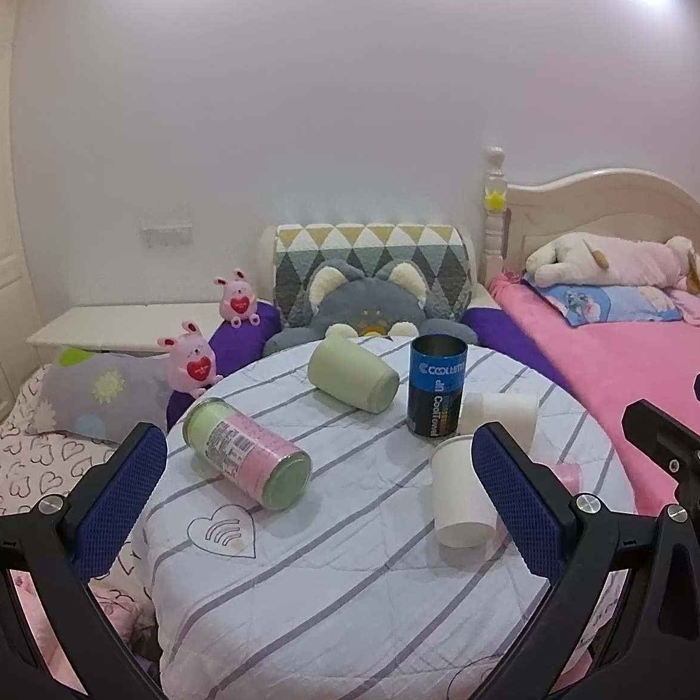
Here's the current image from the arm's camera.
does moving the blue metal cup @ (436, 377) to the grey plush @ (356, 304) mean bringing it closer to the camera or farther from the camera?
farther
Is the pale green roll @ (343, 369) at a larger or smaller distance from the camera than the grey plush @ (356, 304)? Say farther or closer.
closer
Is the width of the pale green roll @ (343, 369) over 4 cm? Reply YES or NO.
YES
